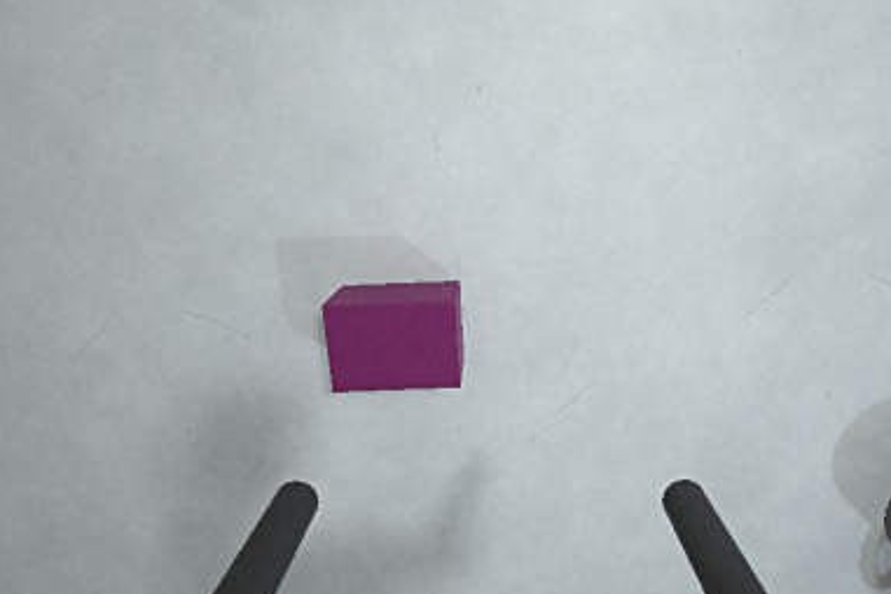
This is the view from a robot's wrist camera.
- how far should the hand go to the side and up or down to be in front of pixel (328, 576)
[centimeters] Positive means right and up.
= -10.2, -18.2
- pointing line of jaws within 2.7cm of the block at pixel (394, 337)
= No
- State the lateral offset of pixel (380, 239) with respect to the gripper tips. [centimeters] Count right as positive.
= -5.9
- Report the depth value at the block at pixel (394, 337). [centimeters]
= 23.2
